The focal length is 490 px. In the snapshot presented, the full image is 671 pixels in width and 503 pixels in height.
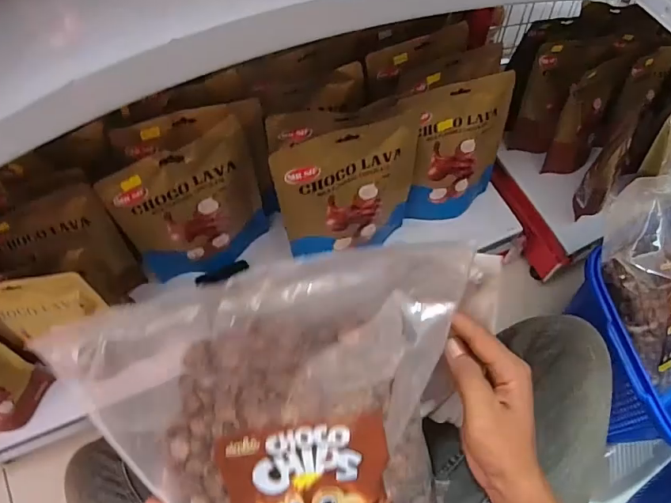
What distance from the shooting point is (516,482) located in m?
0.337

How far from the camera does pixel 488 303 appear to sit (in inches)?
14.97

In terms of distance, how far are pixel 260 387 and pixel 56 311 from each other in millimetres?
264

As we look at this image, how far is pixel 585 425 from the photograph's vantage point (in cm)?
44.0

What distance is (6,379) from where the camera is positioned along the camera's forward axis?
0.483m

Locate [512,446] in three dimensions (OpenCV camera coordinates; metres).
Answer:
(0.140, 0.145, 0.337)

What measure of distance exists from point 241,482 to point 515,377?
0.226 meters

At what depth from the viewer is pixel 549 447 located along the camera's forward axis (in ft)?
1.372

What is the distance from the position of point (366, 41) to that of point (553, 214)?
1.300 feet

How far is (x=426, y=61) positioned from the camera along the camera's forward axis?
22.64 inches

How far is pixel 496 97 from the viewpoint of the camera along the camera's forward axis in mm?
568

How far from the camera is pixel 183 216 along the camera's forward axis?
1.790 feet

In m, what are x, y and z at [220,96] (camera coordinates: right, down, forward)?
(-0.130, -0.185, 0.541)

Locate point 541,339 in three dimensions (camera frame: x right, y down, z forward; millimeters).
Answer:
(217, 86, 472)

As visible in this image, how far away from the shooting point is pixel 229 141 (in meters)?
0.506
